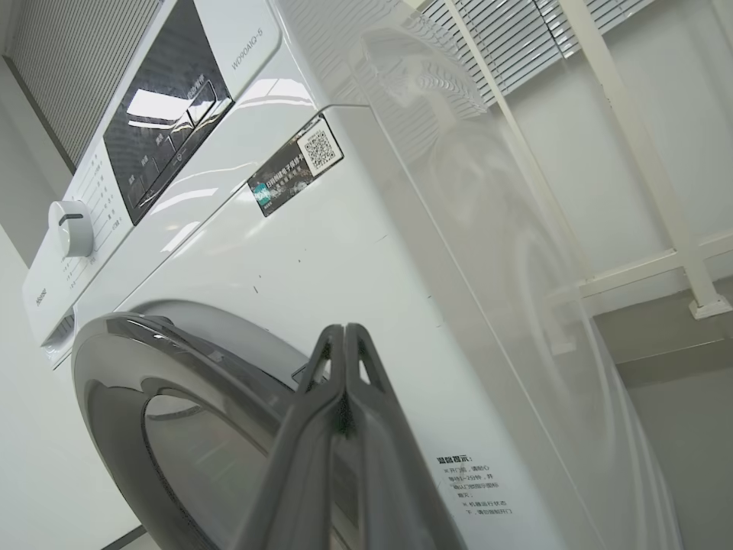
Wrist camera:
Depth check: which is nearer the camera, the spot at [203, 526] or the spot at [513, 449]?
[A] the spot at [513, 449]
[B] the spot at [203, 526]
[A]
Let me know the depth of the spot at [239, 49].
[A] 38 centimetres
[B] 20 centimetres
[B]
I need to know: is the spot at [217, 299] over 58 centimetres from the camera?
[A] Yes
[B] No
[B]
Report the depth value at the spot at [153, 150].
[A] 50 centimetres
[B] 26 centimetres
[B]
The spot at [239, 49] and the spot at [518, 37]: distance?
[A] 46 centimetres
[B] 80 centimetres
[B]
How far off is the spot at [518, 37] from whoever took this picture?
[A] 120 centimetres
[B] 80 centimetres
[B]
